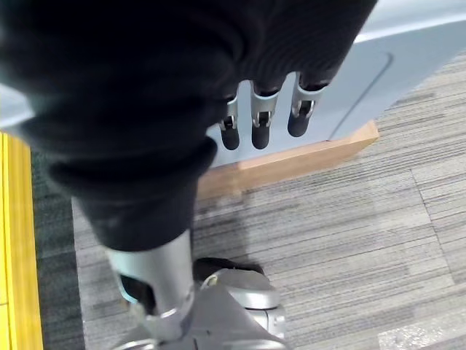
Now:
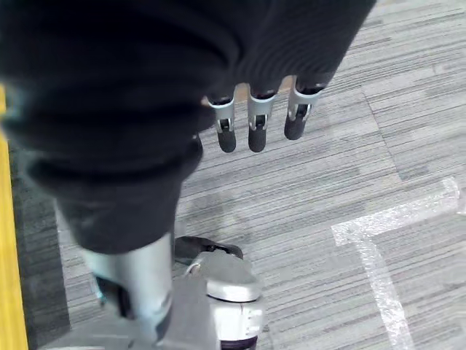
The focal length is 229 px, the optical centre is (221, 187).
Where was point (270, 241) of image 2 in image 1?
[309, 349]
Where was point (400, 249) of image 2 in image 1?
out of view
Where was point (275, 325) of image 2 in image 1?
out of view
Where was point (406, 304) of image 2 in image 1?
out of view
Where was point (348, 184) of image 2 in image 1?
[396, 285]
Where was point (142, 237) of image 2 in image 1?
on the gripper
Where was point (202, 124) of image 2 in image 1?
on the gripper
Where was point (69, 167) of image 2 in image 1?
on the gripper
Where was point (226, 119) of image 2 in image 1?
on the gripper
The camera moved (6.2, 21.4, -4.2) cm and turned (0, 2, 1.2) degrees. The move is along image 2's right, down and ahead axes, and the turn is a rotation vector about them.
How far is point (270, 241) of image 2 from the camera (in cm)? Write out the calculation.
Same point in image 1: (309, 349)
Lens distortion: small
Without the rotation = (309, 349) rotated by (0, -2, -1.2) degrees = (303, 345)
Parallax in y = 345 - 241 = 104 px
Pixels from centre = 345 - 187 = 158 px
Depth = (focal length × move down - pixels from centre × move ahead) / parallax = (229 × 21.4 - 158 × (-4.2)) / 104 = (4900.6 - (-663.6)) / 104 = 5564.2 / 104 = 53.5 cm
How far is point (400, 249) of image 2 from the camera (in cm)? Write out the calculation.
Same point in image 1: out of view, so can't triangulate
Estimated depth ≈ 52.1 cm
